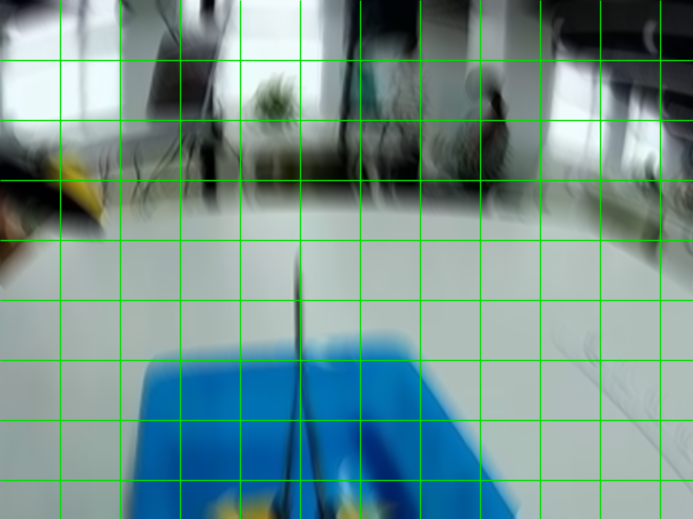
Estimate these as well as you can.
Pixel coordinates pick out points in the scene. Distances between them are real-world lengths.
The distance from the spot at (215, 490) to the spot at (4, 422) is 5.9 inches.
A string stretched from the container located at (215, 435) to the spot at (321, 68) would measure 176.6 inches.
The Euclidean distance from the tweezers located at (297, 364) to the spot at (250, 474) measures 2.3 inches.
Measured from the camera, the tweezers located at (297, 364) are 6.6 inches away.
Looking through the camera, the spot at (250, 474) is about 6.1 inches away.
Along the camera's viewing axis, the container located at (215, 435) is 6.4 inches out.
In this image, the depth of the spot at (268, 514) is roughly 3.4 inches.
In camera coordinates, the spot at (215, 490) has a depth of 5.7 inches.
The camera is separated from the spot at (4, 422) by 6.0 inches.
